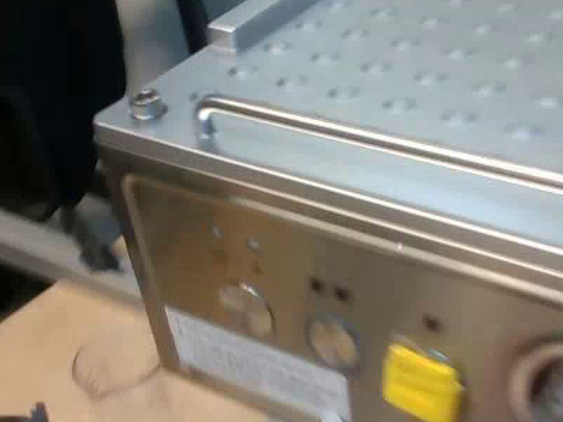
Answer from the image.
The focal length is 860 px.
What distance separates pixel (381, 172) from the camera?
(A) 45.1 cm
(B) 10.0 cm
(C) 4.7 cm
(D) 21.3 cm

(D) 21.3 cm

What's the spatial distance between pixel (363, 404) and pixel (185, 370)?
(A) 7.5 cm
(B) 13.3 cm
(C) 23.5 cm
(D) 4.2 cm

(A) 7.5 cm

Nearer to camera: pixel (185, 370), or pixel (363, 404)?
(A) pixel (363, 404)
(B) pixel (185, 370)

(A) pixel (363, 404)

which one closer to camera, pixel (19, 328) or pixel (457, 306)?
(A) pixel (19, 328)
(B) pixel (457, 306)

(B) pixel (457, 306)

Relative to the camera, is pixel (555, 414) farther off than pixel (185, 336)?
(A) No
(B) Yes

(A) No

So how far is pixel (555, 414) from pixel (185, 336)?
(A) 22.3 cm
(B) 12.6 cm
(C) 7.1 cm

(B) 12.6 cm

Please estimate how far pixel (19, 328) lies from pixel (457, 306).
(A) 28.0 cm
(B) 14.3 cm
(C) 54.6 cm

(C) 54.6 cm

